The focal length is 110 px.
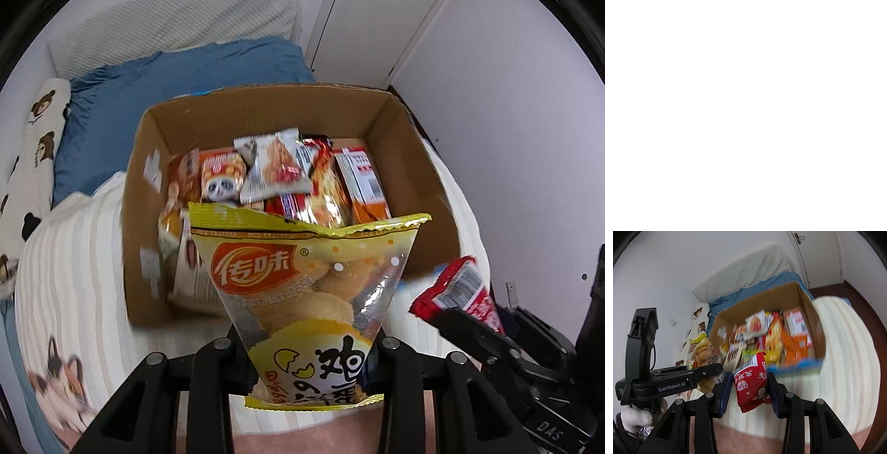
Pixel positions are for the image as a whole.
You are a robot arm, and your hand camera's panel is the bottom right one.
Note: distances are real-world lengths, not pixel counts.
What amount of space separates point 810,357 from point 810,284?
1.720 m

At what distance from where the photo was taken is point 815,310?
0.191m

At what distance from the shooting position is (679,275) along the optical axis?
1149mm

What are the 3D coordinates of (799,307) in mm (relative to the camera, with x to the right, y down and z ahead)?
(178, -148, 336)

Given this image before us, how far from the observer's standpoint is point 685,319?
1.272m

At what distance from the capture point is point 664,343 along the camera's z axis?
91.9 centimetres

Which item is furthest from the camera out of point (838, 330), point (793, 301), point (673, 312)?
point (673, 312)

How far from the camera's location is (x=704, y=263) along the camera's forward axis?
110.0cm

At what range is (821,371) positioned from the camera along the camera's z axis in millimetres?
224

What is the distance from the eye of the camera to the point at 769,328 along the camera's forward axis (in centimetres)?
33.5

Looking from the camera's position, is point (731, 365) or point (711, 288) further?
point (711, 288)

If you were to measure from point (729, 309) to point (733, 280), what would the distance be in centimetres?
136.6

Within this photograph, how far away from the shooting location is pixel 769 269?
1.234 metres

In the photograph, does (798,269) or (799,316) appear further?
(798,269)

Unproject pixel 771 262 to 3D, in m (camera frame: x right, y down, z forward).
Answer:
(0.301, -1.266, 1.148)

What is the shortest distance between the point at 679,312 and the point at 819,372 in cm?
164.4

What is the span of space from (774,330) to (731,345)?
0.186 m
